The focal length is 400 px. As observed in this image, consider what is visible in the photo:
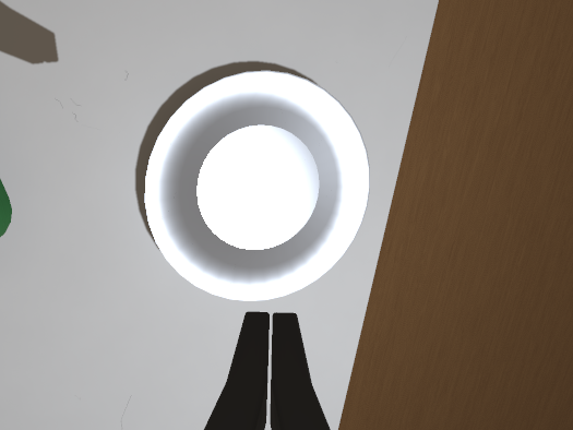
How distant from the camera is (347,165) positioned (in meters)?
0.360

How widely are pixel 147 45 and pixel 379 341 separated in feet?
5.135

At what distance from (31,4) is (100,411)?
33.4cm

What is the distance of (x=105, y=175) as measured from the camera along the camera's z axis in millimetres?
307

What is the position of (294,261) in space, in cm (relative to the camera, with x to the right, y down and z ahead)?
(0.7, 4.3, 37.1)

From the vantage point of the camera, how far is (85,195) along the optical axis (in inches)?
12.05

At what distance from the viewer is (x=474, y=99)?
1.494 meters

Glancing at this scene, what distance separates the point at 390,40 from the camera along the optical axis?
359 millimetres

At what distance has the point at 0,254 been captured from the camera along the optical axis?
0.971ft

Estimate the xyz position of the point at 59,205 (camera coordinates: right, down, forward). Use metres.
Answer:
(-0.175, -0.007, 0.301)

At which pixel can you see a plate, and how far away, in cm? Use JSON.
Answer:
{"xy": [257, 186], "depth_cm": 34.8}

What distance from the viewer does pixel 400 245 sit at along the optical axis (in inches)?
61.13

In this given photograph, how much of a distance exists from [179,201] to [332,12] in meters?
0.201

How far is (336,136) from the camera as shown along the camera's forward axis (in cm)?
35.0
